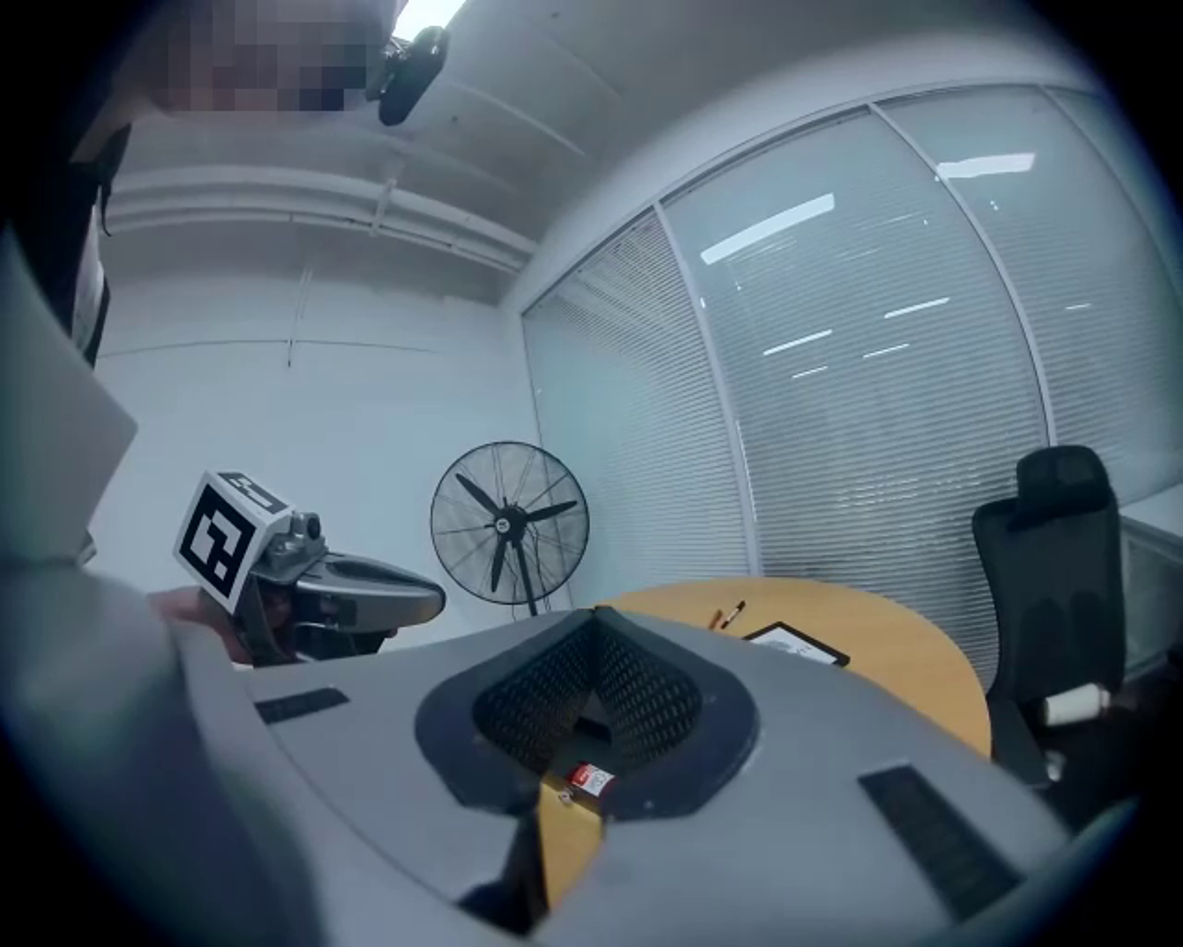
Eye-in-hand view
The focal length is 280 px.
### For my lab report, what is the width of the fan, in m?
My estimate is 0.75 meters.

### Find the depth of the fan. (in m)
It's about 1.25 meters away.

